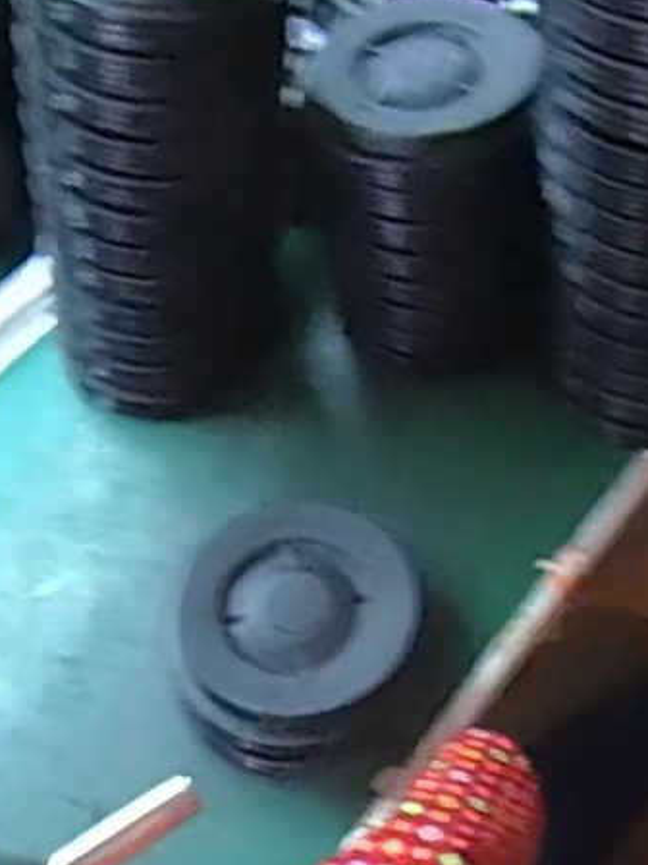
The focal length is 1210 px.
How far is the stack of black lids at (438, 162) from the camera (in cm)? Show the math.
Edges: (422, 0), (422, 377)
True size: about 20.6 cm
Size in pixels = 377 - 0 = 377 px
Depth = focal length * true size / size in pixels = 1210 * 20.6 / 377 = 66.1 cm
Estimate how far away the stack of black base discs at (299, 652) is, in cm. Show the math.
Edges: (299, 502), (299, 768)
True size: about 12.4 cm
Size in pixels = 768 - 502 = 266 px
Depth = focal length * true size / size in pixels = 1210 * 12.4 / 266 = 56.4 cm
